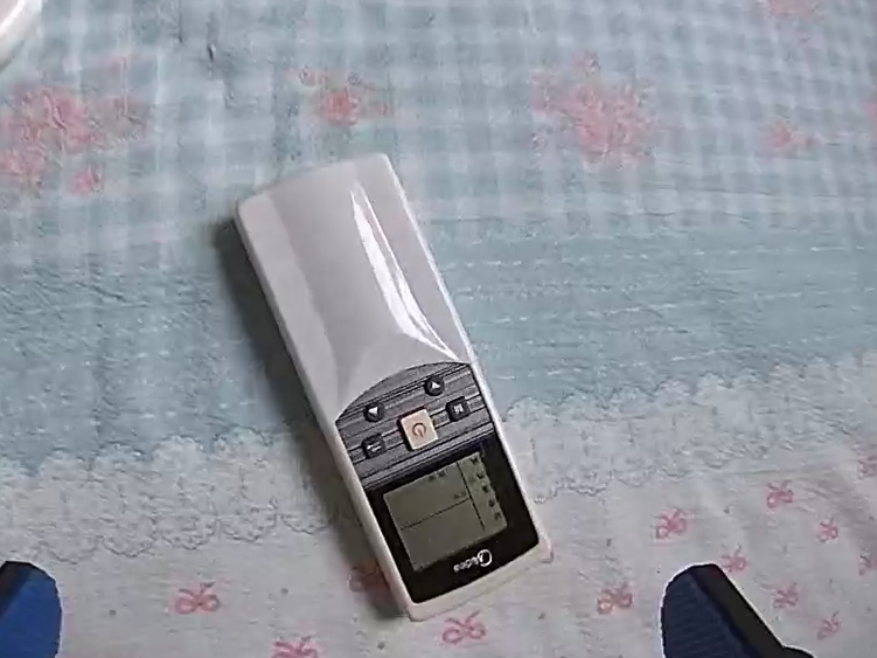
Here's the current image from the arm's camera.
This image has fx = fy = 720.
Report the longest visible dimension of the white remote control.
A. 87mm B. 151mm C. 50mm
B. 151mm

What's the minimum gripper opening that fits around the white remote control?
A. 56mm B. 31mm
A. 56mm

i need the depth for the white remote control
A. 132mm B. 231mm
B. 231mm

